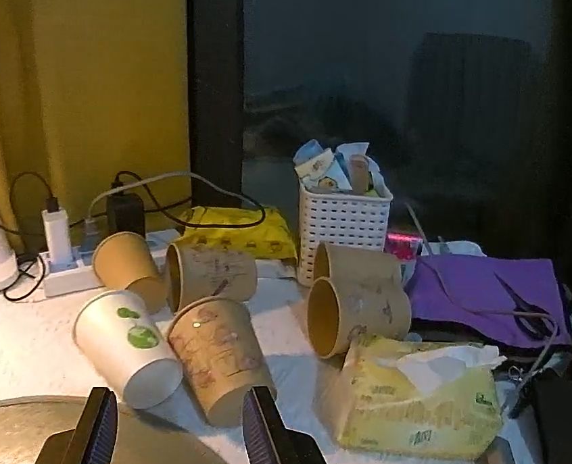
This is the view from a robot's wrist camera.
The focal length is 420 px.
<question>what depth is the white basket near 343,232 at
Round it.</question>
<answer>46 centimeters</answer>
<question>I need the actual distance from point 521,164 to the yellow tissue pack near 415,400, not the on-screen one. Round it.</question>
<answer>81 centimeters</answer>
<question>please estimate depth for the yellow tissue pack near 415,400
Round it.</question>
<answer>26 centimeters</answer>
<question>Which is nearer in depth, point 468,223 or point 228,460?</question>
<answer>point 228,460</answer>
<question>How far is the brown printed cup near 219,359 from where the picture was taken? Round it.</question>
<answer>28 centimeters</answer>
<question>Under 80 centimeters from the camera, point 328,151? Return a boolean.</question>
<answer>true</answer>
